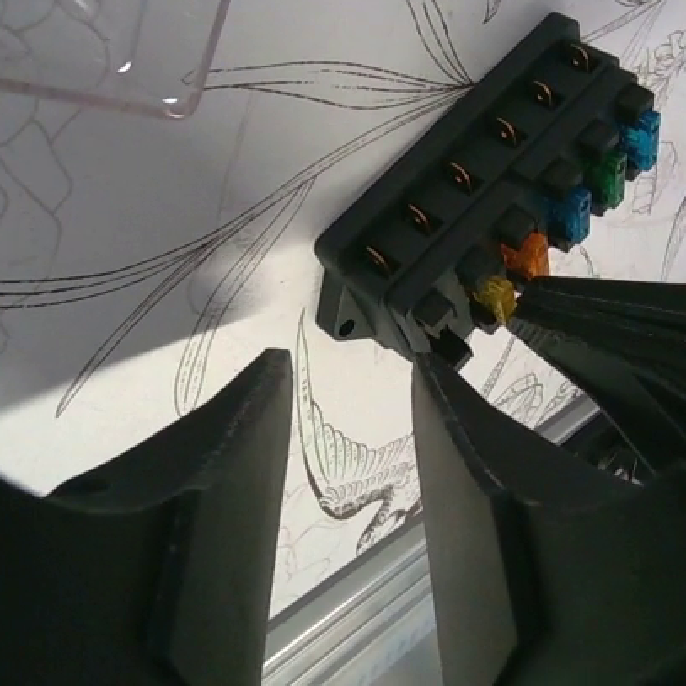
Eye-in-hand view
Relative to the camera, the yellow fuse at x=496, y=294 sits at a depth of 0.159 m.
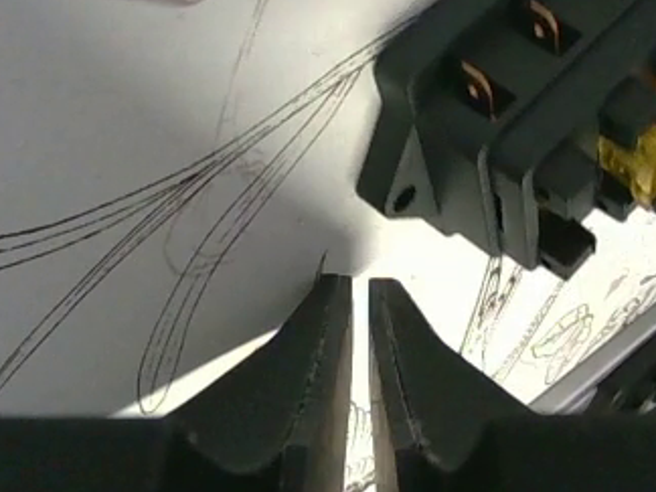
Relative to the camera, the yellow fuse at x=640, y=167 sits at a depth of 0.127 m.
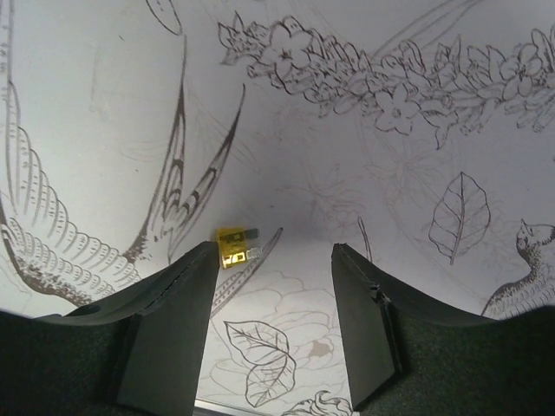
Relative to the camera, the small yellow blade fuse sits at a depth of 0.152 m.
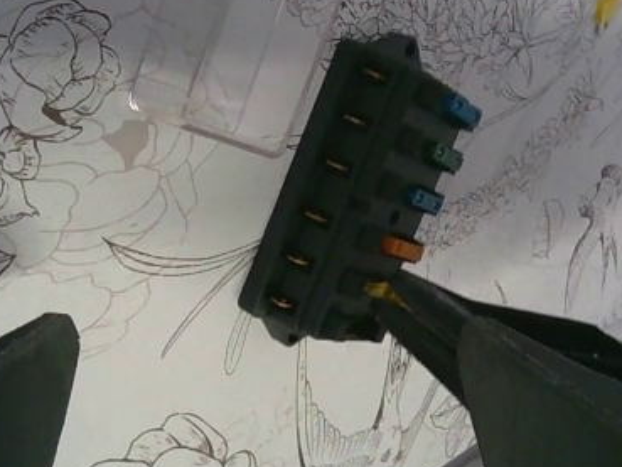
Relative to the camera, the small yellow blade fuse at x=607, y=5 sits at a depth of 0.324 m.
